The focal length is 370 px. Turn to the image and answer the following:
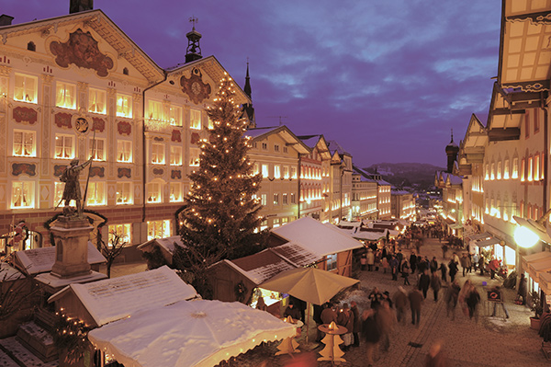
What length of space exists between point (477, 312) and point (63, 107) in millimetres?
23293

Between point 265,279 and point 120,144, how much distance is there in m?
15.8

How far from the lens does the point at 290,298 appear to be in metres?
14.0

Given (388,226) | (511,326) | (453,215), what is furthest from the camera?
(453,215)

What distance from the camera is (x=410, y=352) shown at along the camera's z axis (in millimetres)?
11148

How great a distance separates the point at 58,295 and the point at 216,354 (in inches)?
231

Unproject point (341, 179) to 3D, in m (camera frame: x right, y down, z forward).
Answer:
(9.66, -0.54, 54.94)

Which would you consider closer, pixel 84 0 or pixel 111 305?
pixel 111 305

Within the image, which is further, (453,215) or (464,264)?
(453,215)

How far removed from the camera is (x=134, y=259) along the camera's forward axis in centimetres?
2441

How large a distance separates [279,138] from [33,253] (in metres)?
25.5

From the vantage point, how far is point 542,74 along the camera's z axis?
583 inches

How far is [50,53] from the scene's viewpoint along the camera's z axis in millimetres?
20766

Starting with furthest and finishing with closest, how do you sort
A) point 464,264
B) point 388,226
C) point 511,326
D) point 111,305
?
point 388,226, point 464,264, point 511,326, point 111,305

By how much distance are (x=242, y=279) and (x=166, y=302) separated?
3.89 meters

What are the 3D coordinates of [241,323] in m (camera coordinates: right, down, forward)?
(-0.67, 2.71, 7.24)

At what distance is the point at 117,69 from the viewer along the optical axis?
2406 centimetres

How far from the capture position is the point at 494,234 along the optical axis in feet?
82.2

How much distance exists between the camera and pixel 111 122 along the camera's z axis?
77.5 feet

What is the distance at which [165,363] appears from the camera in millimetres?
5816

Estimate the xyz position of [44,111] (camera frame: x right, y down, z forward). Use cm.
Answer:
(-1281, -397, 2070)

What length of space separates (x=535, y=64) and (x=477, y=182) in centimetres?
2164

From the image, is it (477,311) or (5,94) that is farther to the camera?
(5,94)
